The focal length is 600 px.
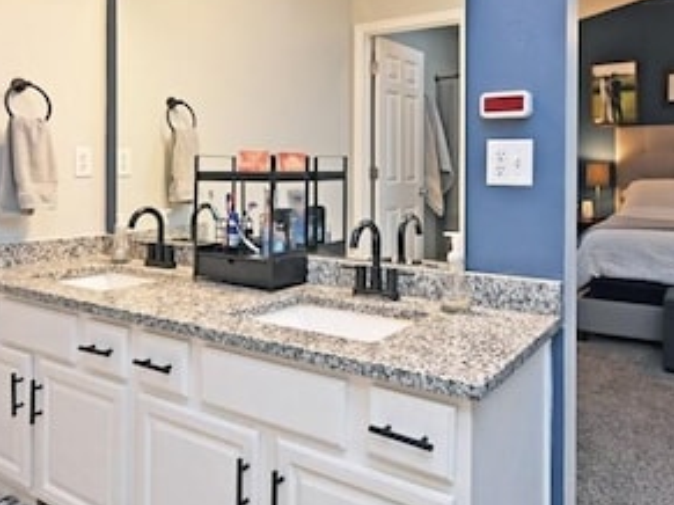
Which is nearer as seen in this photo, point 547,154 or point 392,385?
point 392,385

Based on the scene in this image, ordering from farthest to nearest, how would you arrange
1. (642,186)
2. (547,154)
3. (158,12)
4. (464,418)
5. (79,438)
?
(642,186)
(158,12)
(79,438)
(547,154)
(464,418)

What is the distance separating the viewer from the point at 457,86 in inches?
65.2

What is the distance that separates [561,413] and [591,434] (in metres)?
1.36

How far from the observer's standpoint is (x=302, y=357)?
1.35 meters

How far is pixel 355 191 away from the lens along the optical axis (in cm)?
199

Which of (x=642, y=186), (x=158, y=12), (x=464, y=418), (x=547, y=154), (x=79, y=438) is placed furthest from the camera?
(x=642, y=186)

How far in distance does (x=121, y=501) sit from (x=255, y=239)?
832 millimetres

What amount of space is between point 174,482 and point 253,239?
77 cm

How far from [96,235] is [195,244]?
0.62 meters

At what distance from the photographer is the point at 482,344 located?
4.42ft

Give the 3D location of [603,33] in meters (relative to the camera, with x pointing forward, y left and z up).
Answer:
(5.83, -2.72, 2.24)

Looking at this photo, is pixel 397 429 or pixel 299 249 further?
pixel 299 249

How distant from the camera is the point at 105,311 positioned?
5.68ft

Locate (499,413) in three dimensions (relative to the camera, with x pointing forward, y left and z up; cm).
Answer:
(129, -33, -32)

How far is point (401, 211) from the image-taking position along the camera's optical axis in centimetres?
187

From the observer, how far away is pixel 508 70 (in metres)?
1.54

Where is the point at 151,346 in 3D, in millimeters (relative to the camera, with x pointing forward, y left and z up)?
(1654, 483, -232)

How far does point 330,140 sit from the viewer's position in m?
2.04

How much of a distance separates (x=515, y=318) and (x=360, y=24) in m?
1.06

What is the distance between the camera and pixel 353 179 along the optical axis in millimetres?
1999

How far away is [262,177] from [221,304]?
22.4 inches

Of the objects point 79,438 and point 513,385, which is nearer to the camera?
point 513,385
